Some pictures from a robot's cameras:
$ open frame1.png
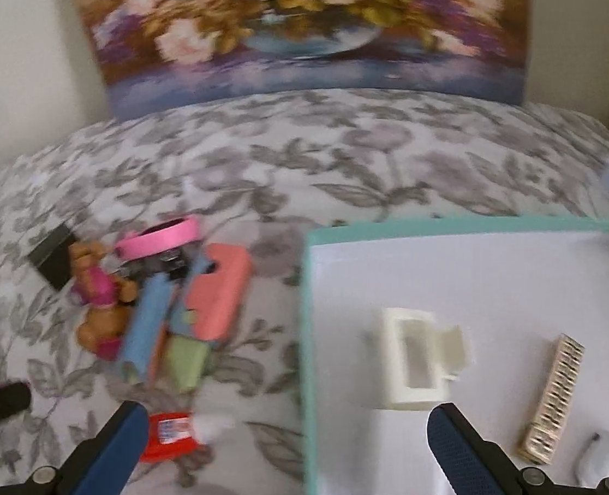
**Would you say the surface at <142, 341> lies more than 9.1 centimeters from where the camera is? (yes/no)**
Yes

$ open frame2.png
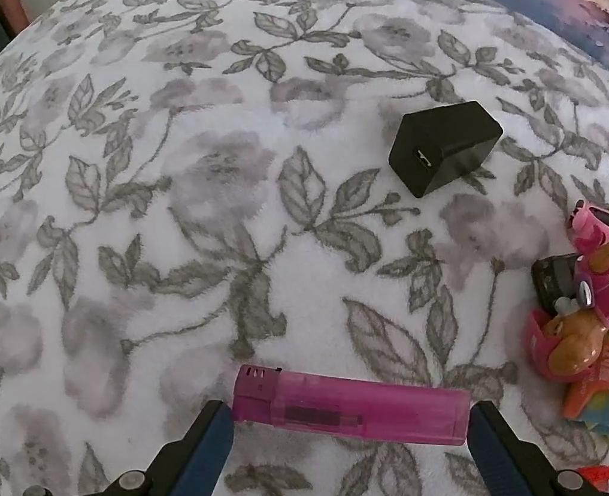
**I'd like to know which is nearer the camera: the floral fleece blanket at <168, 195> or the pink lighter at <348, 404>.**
pink lighter

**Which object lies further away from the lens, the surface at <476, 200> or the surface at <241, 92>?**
surface at <241, 92>

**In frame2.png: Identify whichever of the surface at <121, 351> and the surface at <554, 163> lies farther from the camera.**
surface at <554, 163>

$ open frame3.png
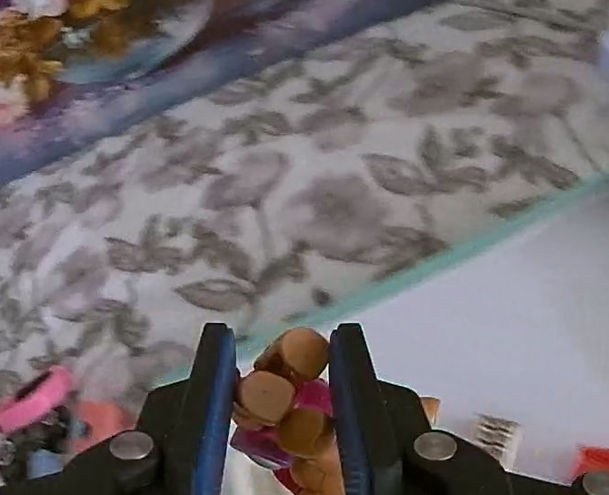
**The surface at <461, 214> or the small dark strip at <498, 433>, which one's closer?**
small dark strip at <498, 433>

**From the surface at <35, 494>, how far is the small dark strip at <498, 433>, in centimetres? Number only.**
21.9

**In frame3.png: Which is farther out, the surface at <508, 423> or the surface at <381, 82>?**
surface at <381, 82>

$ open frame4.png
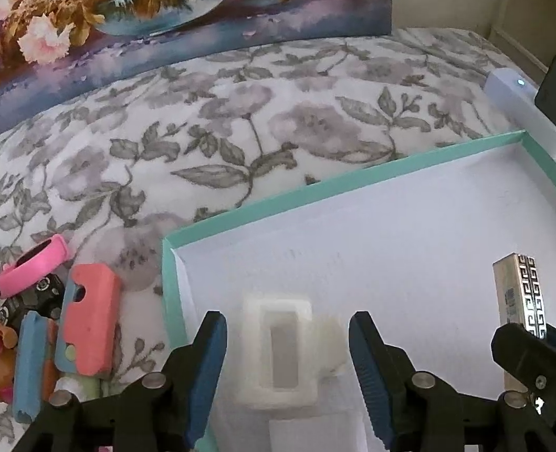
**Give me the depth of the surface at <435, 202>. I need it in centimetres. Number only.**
20.2

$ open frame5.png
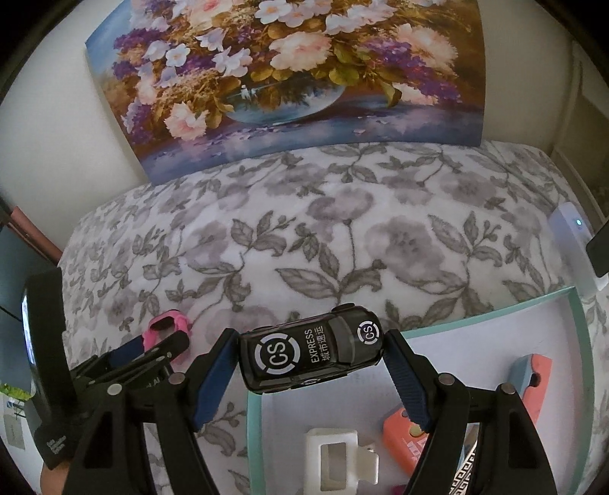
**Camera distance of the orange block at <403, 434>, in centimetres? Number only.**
10.9

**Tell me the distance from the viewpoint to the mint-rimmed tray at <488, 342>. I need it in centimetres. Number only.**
13.7

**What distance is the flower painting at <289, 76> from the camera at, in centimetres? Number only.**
22.0

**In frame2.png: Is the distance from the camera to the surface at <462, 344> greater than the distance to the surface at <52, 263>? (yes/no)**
No

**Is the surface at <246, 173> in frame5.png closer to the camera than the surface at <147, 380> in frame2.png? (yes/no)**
No

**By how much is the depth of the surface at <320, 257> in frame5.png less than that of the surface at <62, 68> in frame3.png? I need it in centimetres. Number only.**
24.1

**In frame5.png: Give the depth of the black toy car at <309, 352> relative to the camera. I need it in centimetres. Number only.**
9.0

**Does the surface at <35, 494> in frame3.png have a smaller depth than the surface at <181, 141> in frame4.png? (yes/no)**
Yes

